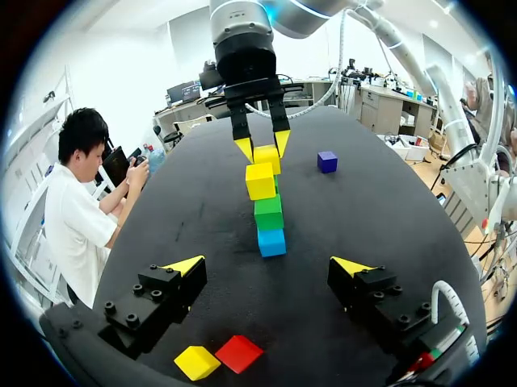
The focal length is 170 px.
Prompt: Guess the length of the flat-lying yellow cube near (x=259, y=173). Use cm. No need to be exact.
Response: 4 centimetres

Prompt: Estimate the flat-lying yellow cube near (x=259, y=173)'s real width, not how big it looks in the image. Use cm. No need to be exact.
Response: 3 centimetres

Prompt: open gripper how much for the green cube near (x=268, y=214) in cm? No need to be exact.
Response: 3 centimetres

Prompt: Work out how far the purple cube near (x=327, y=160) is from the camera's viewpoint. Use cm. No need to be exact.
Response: 30 centimetres

